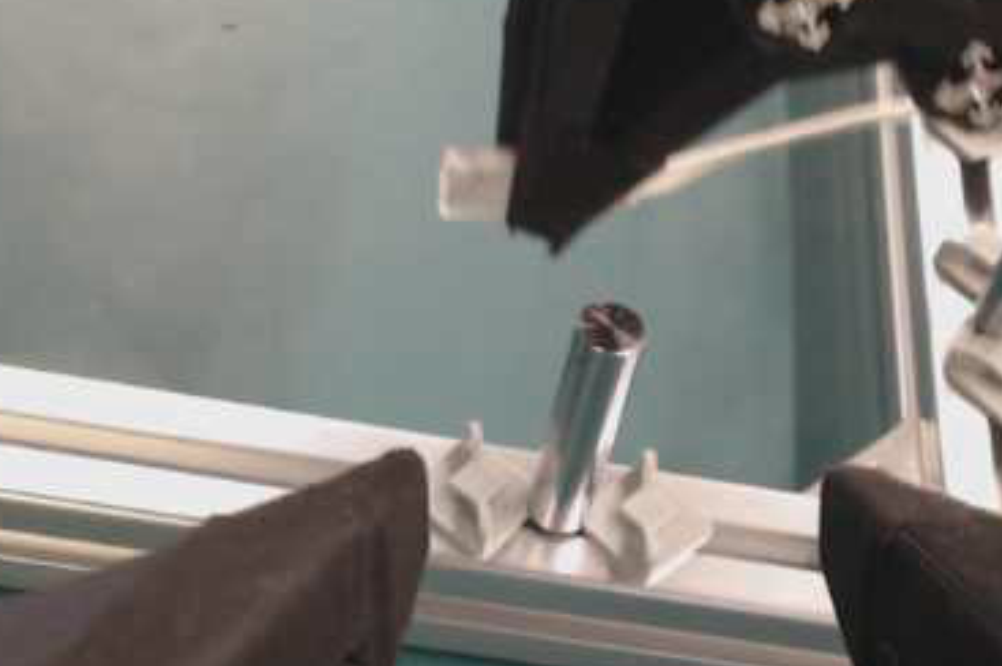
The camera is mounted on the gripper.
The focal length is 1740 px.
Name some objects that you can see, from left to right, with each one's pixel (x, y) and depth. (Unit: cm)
1. gray plastic clip: [479, 498], 31.7 cm
2. silver metal rod: [607, 342], 28.5 cm
3. gray plastic clip: [645, 530], 32.1 cm

